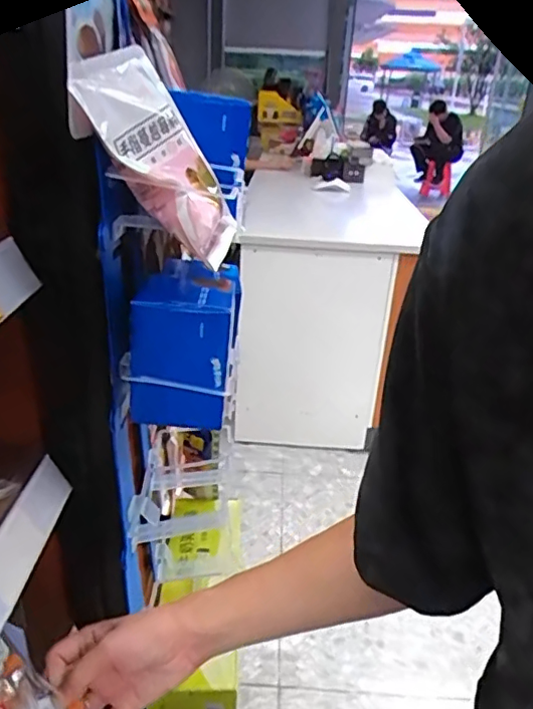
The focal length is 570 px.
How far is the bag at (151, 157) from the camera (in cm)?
44.3
